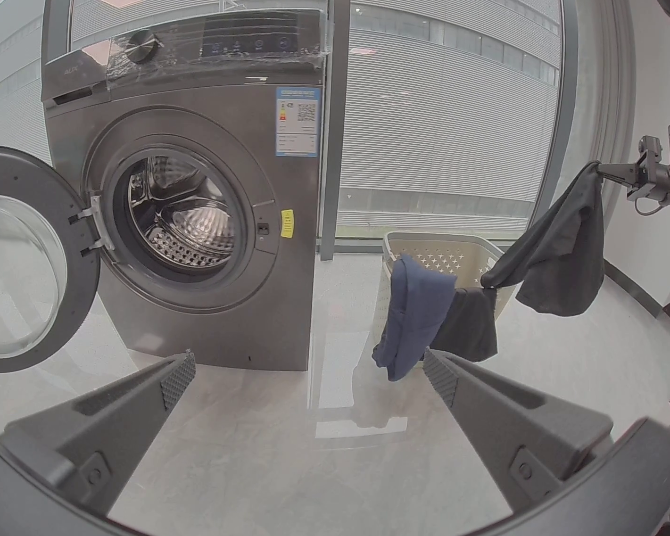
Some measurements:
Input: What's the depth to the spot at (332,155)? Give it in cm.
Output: 94.0 centimetres
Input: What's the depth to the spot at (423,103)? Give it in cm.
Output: 98.5 centimetres
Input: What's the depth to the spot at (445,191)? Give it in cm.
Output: 127.4 centimetres
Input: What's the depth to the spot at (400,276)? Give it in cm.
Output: 53.2 centimetres
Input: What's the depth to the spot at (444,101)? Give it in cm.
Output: 98.4 centimetres
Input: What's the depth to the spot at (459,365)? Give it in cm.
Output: 8.8 centimetres
